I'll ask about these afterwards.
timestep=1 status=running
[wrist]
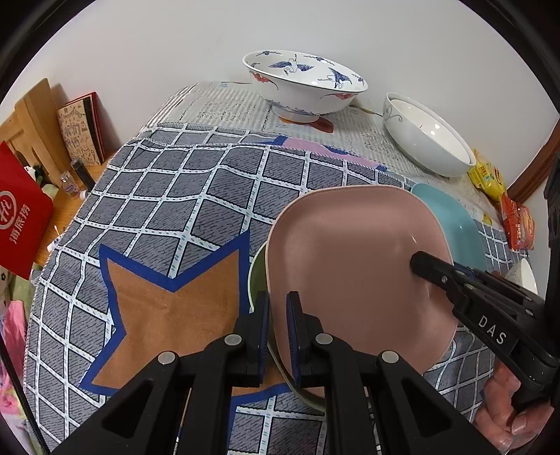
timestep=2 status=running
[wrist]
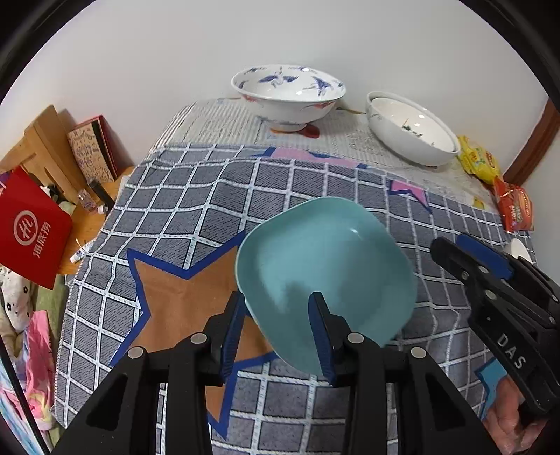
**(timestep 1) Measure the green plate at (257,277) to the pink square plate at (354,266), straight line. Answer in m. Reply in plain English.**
It comes to 0.076 metres.

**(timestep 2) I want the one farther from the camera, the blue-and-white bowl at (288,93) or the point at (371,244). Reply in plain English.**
The blue-and-white bowl at (288,93) is deeper.

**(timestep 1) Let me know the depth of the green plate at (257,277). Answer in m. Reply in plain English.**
It's roughly 0.137 metres from the lens.

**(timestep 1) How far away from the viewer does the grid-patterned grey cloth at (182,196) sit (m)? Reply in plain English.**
0.174 metres, roughly.

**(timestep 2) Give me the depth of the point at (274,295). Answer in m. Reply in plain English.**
The point at (274,295) sits about 0.178 metres away.

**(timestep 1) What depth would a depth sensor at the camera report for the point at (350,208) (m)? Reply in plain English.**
Roughly 0.162 metres from the viewpoint.

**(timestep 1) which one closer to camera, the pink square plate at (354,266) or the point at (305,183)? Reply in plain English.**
The pink square plate at (354,266) is closer.

